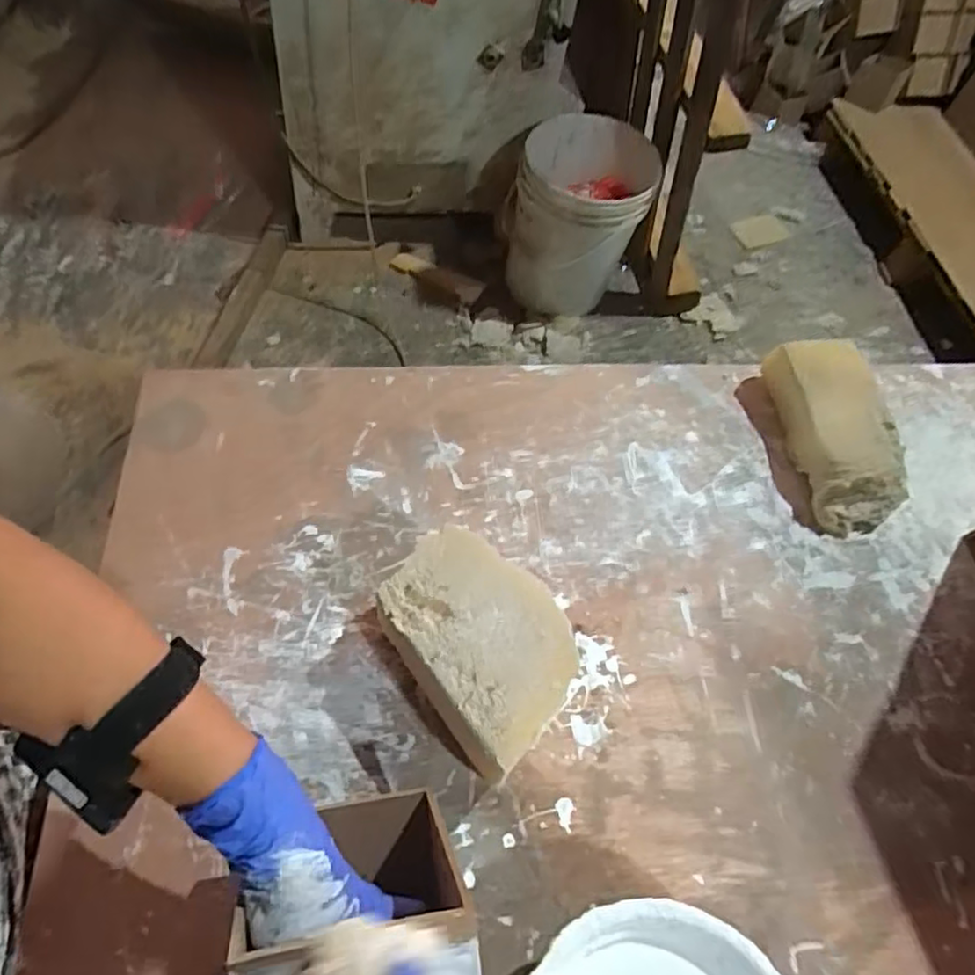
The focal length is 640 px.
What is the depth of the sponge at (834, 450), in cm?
59.1
